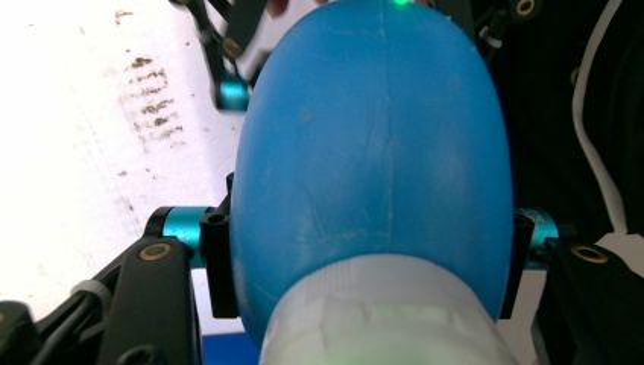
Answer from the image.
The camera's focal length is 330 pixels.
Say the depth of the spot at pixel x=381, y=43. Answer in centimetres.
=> It's about 6.9 cm away.
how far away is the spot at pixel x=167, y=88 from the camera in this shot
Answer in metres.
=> 0.254 m or so.
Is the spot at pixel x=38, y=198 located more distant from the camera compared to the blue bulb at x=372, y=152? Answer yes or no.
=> Yes.
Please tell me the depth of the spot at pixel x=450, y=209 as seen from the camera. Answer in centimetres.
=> It's about 6.5 cm away.
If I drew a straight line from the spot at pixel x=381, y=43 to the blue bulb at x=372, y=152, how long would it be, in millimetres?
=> That's roughly 24 mm.
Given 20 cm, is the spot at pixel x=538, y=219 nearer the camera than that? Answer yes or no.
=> Yes.
